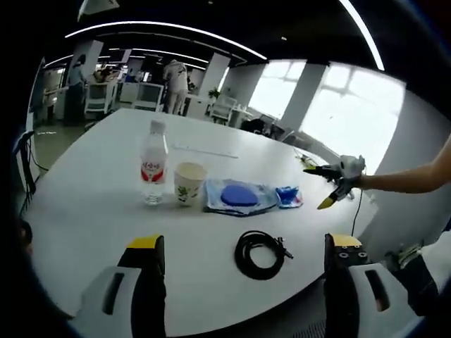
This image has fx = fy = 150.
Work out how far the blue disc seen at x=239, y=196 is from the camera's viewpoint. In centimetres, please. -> Depth: 40.6 centimetres.
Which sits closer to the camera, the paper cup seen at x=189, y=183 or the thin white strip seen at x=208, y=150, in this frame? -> The paper cup is in front.
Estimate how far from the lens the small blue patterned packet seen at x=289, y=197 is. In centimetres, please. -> 49.8 centimetres.
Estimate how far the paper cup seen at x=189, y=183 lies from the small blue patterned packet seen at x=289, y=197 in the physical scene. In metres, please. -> The distance is about 0.352 metres.
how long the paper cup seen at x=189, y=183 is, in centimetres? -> Around 8.8 centimetres long.
